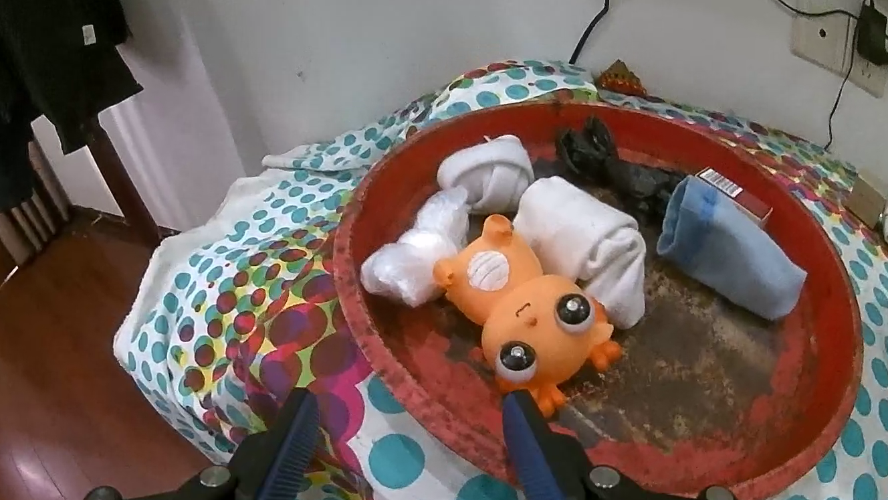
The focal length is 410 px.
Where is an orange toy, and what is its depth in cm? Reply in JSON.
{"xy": [540, 332], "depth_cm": 15.3}
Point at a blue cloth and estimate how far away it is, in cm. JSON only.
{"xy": [707, 235], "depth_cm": 17.9}
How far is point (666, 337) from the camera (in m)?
0.184
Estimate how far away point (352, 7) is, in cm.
50.6
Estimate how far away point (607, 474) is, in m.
0.072
